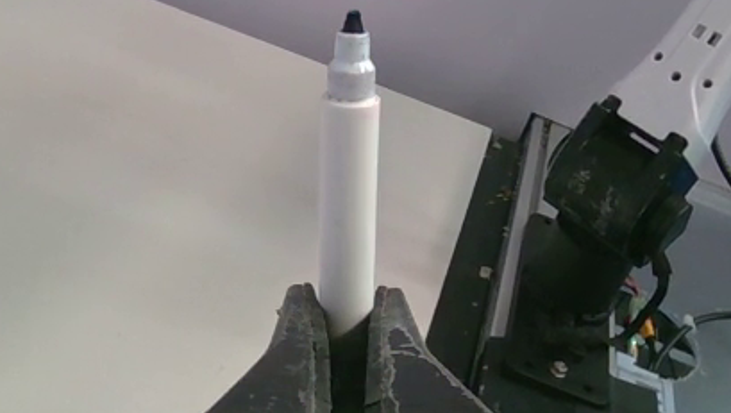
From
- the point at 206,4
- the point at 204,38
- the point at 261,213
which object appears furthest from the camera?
the point at 206,4

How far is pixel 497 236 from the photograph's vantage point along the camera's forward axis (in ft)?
2.054

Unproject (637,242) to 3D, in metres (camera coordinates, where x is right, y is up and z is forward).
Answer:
(0.170, -0.023, 0.481)

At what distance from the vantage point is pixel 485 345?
500mm

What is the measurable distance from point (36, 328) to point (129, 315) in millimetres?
51

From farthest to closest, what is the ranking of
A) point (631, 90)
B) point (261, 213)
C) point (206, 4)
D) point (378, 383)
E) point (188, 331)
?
point (206, 4), point (261, 213), point (631, 90), point (188, 331), point (378, 383)

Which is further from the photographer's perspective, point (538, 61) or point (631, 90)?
point (538, 61)

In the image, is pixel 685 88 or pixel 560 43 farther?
pixel 560 43

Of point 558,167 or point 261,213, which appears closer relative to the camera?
point 558,167

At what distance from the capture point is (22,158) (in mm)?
534

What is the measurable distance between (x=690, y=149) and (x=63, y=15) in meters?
0.568

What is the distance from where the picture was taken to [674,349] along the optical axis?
56.0 centimetres

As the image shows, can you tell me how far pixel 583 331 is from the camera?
0.526 m

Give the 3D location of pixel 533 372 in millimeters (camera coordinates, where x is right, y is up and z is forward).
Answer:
(106, -105, 485)

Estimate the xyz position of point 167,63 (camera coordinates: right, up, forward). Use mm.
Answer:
(-183, 131, 705)

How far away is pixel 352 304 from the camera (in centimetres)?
12.2

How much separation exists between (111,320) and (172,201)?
12.7cm

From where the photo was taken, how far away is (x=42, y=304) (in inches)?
17.01

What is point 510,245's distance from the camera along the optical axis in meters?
0.603

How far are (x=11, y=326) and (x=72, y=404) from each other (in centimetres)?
6.3

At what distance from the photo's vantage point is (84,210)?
50.9 centimetres

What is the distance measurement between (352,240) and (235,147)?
521 mm

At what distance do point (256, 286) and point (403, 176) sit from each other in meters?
0.212
